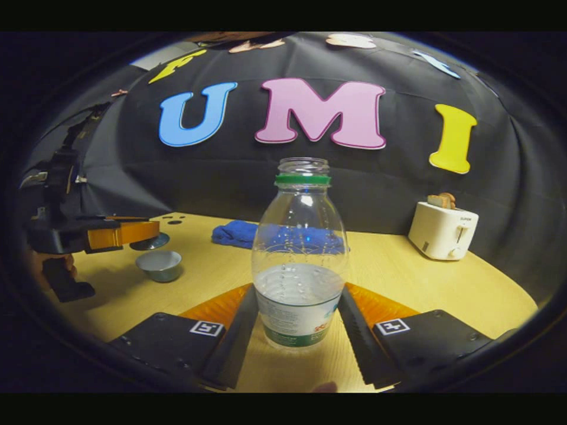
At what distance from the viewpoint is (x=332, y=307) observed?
111 millimetres

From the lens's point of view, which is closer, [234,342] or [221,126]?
[234,342]

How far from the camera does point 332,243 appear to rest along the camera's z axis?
0.105 meters

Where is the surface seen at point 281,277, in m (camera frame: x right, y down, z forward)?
(-0.002, 0.043, 0.104)

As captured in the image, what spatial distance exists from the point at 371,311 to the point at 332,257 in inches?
1.86

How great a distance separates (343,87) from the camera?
46.1 cm

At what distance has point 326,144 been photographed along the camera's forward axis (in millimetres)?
550

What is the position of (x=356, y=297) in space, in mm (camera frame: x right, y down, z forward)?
(50, 67, 111)

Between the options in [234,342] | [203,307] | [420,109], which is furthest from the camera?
[420,109]

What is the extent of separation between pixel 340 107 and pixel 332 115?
0.148 ft

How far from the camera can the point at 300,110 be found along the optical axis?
1.699 ft

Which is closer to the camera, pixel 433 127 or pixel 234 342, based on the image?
pixel 234 342

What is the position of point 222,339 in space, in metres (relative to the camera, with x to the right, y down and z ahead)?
(-0.030, 0.067, 0.065)

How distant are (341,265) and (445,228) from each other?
1.565ft

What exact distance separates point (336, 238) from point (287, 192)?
0.042m

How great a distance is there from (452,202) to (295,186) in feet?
2.213

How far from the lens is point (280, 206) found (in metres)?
0.110

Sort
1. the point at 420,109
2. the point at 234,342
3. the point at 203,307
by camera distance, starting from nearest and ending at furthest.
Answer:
the point at 234,342
the point at 203,307
the point at 420,109

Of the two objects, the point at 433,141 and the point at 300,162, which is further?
the point at 433,141

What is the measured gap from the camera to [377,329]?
0.216 feet

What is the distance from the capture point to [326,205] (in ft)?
0.364

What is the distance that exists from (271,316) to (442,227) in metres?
0.511

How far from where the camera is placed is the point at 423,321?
6.0 cm
